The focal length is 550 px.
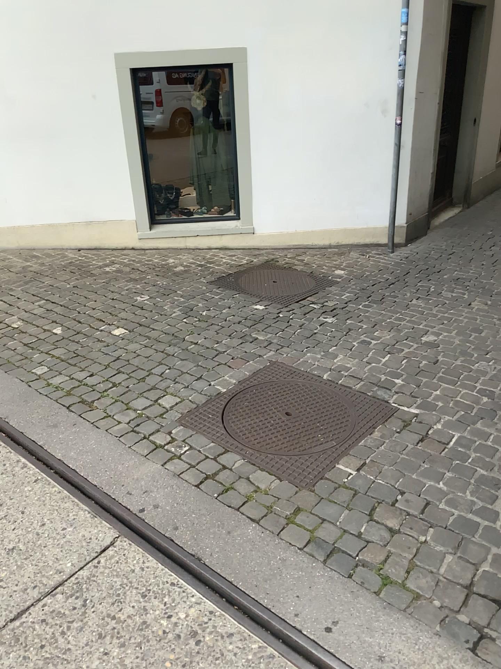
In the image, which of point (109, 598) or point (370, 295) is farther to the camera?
point (370, 295)

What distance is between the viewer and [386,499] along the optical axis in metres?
2.17

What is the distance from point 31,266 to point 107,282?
0.90 metres

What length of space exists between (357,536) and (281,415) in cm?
85

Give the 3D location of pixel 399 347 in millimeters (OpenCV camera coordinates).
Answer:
(941, 128, 3463)

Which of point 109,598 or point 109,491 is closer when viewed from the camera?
point 109,598

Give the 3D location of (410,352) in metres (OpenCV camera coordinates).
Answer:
(0.99, 0.16, 3.39)

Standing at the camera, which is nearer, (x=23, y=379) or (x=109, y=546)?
(x=109, y=546)

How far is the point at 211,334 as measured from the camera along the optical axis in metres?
3.66

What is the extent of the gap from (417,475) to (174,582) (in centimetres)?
107

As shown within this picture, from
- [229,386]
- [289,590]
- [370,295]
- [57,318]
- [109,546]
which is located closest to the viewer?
[289,590]

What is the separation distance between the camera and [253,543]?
6.50 feet

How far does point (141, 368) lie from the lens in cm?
323

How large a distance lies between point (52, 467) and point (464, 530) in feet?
5.54

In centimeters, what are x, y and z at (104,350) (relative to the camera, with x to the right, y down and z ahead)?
(-91, 14, 345)

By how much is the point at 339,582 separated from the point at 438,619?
1.03 feet

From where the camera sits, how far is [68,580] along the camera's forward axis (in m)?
1.88

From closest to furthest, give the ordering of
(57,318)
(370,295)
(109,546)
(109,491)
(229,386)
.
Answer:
(109,546) → (109,491) → (229,386) → (57,318) → (370,295)

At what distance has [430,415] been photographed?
272cm

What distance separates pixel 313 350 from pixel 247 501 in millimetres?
1421

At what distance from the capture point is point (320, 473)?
2346 mm

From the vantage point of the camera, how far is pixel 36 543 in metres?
2.03

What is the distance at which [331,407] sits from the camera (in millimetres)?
2820
